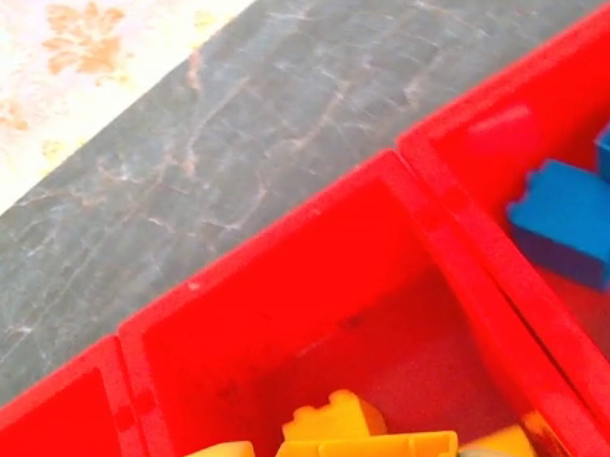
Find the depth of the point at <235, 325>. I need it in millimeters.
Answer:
220mm
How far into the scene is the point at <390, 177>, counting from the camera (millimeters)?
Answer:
192mm
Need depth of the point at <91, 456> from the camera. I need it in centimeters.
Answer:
25.4cm
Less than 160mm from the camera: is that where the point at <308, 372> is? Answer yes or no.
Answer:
no
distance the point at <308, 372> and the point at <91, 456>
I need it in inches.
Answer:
4.0in
